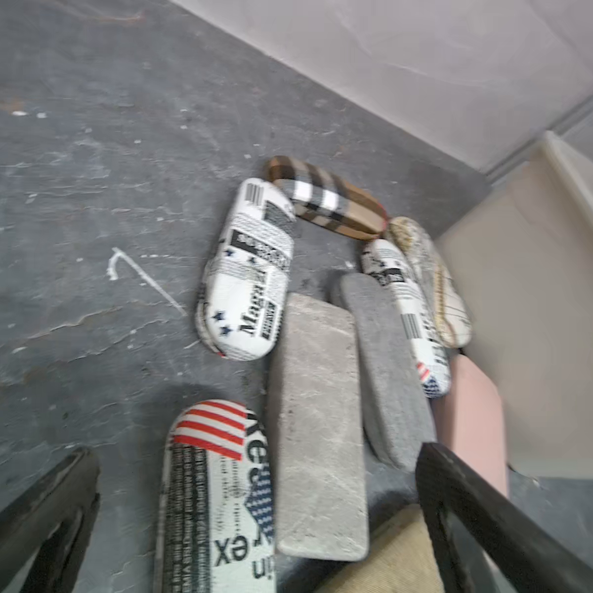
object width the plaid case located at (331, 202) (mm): 55
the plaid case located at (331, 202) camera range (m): 0.342
